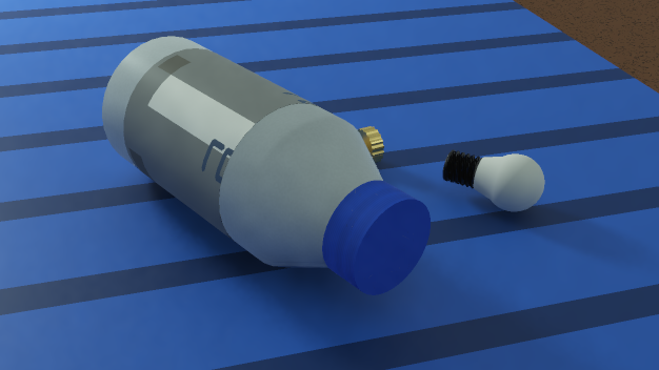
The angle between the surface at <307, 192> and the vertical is 38 degrees.
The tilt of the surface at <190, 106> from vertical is 50 degrees.
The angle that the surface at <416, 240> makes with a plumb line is 0 degrees.
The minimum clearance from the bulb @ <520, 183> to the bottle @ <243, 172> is 41mm.
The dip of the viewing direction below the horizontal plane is 30 degrees.
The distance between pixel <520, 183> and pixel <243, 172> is 101mm.
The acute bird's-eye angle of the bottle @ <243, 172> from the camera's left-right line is 49 degrees.
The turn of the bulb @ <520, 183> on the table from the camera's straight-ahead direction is 63 degrees.
